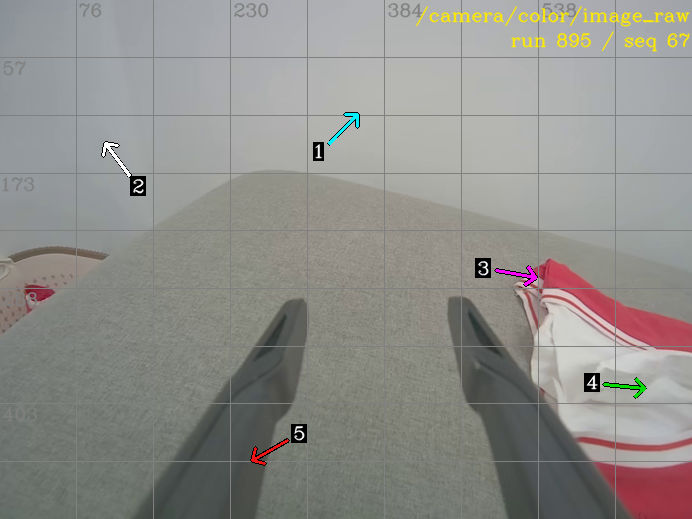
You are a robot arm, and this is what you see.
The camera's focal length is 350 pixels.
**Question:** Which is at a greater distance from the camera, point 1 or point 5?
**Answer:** point 1

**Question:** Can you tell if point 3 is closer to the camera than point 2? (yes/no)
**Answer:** Yes.

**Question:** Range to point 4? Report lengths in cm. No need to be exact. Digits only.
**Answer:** 22

